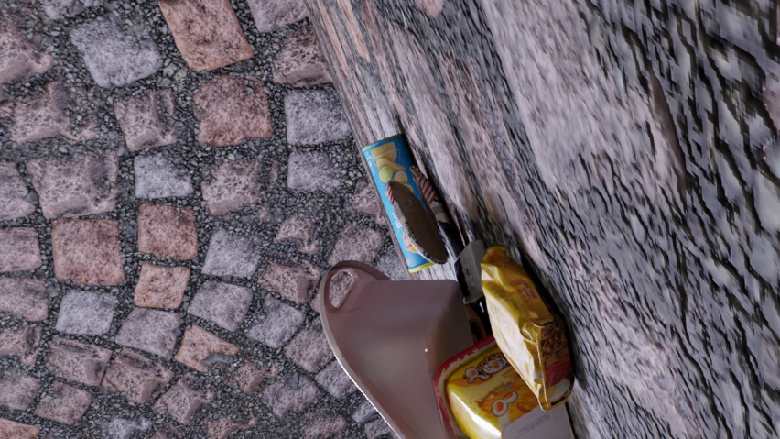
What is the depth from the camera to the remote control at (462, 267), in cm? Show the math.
Edges: (448, 222), (474, 305)
Physical size across the line of sight ≈ 11.5 cm
Size in the image = √((474 − 448)² + (305 − 222)²) = 87 px
Focal length ≈ 840 px
Distance = focal length × physical size / size in the image = 840 × 11.5 / 87 = 111.0 cm
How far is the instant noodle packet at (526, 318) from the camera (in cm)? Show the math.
Edges: (480, 262), (569, 393)
Physical size across the line of sight ≈ 14.2 cm
Size in the image = √((569 − 480)² + (393 − 262)²) = 158 px
Distance = focal length × physical size / size in the image = 840 × 14.2 / 158 = 75.5 cm
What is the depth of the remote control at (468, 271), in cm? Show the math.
Edges: (473, 240), (468, 304)
Physical size across the line of sight ≈ 7.6 cm
Size in the image = √((473 − 468)² + (304 − 240)²) = 64 px
Distance = focal length × physical size / size in the image = 840 × 7.6 / 64 = 99.8 cm
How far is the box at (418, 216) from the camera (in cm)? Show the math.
Edges: (395, 179), (439, 264)
Physical size across the line of sight ≈ 13.6 cm
Size in the image = √((439 − 395)² + (264 − 179)²) = 96 px
Distance = focal length × physical size / size in the image = 840 × 13.6 / 96 = 119.0 cm
